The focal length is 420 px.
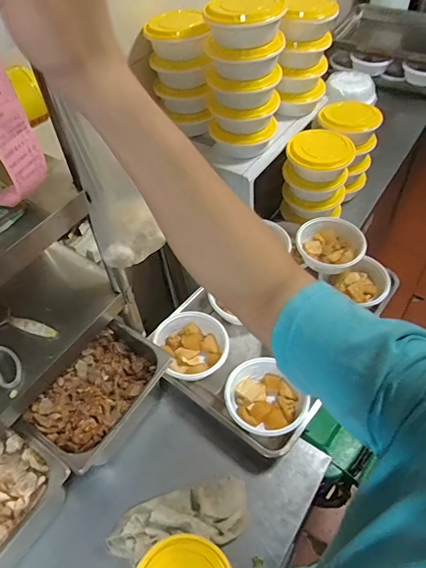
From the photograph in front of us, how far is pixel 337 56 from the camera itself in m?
2.017

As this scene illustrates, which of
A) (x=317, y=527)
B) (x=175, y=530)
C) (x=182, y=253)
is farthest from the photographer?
(x=317, y=527)

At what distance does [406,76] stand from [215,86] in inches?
57.00

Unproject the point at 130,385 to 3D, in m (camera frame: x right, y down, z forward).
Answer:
(-0.166, 0.205, 0.835)

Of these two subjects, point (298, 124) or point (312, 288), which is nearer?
point (312, 288)

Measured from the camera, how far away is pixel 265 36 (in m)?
0.948

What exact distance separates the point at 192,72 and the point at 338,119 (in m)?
0.486

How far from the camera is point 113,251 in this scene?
2.261ft

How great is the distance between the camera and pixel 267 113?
3.457ft

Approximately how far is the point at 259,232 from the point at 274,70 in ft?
2.637

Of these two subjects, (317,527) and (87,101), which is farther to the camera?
(317,527)

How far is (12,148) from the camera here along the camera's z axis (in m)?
0.481

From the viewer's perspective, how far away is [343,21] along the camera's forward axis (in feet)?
7.830

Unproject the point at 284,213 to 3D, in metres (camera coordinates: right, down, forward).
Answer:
(0.217, -0.213, 1.267)

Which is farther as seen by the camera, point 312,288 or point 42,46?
point 312,288

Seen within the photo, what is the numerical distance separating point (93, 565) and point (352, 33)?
275.7cm

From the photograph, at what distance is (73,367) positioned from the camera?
33.81 inches

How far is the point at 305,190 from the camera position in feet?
3.844

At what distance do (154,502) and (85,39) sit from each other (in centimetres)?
79.6

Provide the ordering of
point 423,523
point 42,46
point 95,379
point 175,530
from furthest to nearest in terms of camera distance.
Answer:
point 95,379, point 175,530, point 423,523, point 42,46

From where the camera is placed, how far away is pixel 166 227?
1.088 ft

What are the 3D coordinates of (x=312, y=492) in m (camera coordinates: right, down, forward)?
(0.194, 0.407, 0.813)

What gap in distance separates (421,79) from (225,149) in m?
1.515
